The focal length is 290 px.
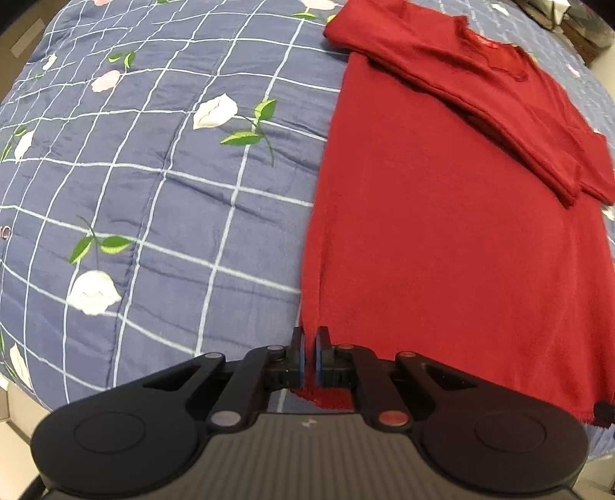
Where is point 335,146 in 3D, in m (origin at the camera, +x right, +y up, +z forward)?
(0.020, 0.094, 0.208)

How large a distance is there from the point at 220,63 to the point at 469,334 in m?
0.353

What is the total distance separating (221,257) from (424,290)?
14.9 centimetres

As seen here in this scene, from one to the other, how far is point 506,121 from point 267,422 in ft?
1.129

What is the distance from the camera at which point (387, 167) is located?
205mm

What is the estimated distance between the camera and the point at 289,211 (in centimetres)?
21.4

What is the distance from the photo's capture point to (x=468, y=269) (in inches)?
7.68

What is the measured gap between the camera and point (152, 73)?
235 mm

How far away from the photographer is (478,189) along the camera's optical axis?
0.212 m

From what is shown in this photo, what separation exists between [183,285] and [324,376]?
0.477 feet

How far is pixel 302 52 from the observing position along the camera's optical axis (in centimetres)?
25.0

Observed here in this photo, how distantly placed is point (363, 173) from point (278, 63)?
168 mm

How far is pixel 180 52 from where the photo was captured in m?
0.243

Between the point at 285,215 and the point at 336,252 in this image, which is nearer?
the point at 336,252

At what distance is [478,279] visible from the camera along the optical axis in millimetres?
194

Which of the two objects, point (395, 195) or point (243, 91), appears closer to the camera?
point (395, 195)

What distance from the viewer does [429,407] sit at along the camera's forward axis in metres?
0.065

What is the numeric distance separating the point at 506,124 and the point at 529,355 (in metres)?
0.235

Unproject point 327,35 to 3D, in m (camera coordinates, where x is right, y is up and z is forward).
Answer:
(0.020, 0.255, 0.237)

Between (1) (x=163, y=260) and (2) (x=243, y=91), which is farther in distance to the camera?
(2) (x=243, y=91)

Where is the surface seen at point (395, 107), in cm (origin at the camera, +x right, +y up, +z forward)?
(7.9, 14.7, 22.6)
